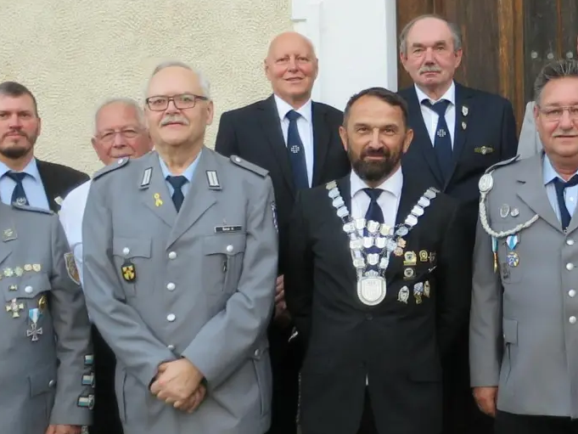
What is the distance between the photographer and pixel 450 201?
3.94m

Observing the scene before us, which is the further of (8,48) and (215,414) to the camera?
(8,48)

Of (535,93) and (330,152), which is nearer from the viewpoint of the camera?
(535,93)

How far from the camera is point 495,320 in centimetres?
380

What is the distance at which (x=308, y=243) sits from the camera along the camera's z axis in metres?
3.95

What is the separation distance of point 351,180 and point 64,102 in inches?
73.2

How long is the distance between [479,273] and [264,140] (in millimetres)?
1067

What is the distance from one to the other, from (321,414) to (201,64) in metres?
1.90

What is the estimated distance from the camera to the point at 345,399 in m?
3.85

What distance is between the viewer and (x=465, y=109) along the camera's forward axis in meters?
4.44

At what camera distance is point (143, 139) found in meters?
4.74

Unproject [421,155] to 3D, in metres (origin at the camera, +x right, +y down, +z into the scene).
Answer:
(0.47, -0.22, 4.36)

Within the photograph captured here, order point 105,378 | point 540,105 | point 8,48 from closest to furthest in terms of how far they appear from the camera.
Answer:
1. point 540,105
2. point 105,378
3. point 8,48

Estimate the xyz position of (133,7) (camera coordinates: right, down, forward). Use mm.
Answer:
(-658, -894, 5284)

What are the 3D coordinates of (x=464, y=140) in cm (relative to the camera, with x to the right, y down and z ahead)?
(63, -27, 438)

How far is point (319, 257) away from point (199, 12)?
1.70 meters

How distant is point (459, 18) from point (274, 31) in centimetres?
82

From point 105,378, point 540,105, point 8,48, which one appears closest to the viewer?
point 540,105

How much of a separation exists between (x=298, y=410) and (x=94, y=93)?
65.8 inches

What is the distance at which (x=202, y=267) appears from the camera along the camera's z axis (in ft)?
12.4

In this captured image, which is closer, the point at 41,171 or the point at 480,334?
the point at 480,334

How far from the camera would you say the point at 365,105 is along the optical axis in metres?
3.82

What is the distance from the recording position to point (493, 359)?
3.79 metres
